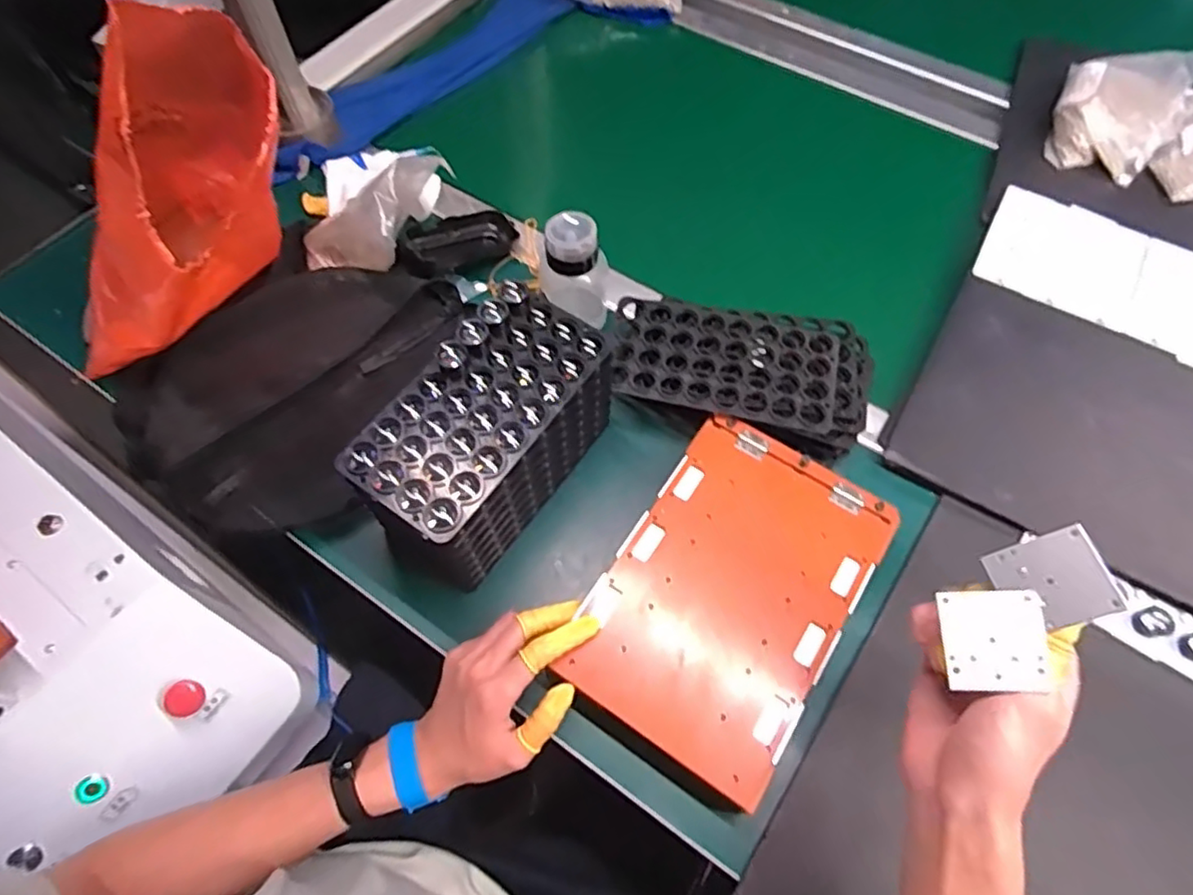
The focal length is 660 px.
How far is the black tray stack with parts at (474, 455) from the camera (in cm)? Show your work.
Edge pixels: (582, 321), (392, 552)
Physical span ≈ 23.3 cm
Span in pixels = √((582 − 392)² + (552 − 321)²) = 299 px
Depth = focal length × physical span / span in pixels = 660 × 23.3 / 299 = 51.4 cm
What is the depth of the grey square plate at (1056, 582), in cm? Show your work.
Edge pixels: (995, 589), (1097, 548)
Physical span ≈ 5.5 cm
Span in pixels = √((1097 − 995)² + (589 − 548)²) = 110 px
Depth = focal length × physical span / span in pixels = 660 × 5.5 / 110 = 33.0 cm
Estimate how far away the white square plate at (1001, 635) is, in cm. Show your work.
Edge pixels: (941, 639), (1047, 639)
Physical span ≈ 5.3 cm
Span in pixels = 1047 − 941 = 106 px
Depth = focal length × physical span / span in pixels = 660 × 5.3 / 106 = 33.0 cm
